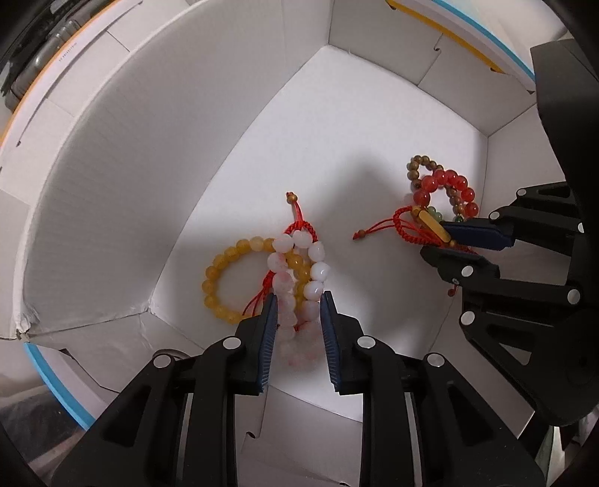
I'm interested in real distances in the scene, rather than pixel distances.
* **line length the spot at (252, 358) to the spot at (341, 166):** 14.8 cm.
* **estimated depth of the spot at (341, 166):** 16.9 cm.
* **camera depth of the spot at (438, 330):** 15.8 cm.
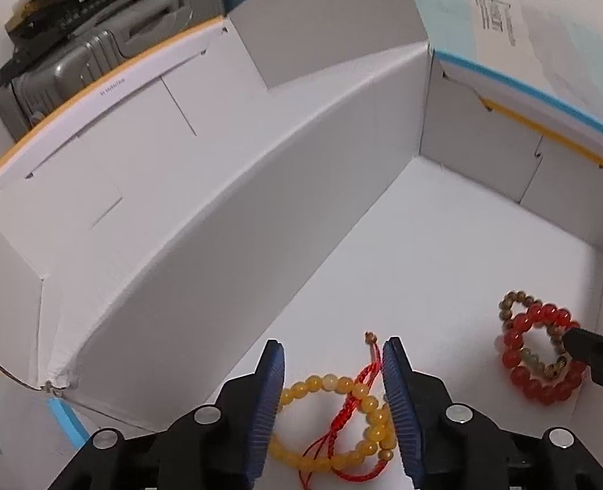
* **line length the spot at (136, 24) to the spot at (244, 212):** 49.8 cm.
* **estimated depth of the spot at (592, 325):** 20.2 cm.
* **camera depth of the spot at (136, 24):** 43.2 cm.
